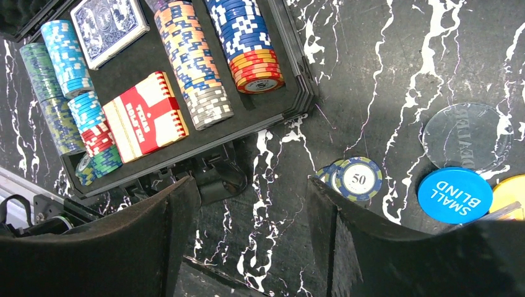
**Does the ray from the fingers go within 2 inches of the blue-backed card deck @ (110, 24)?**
No.

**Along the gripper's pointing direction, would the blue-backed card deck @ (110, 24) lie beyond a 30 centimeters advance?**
No.

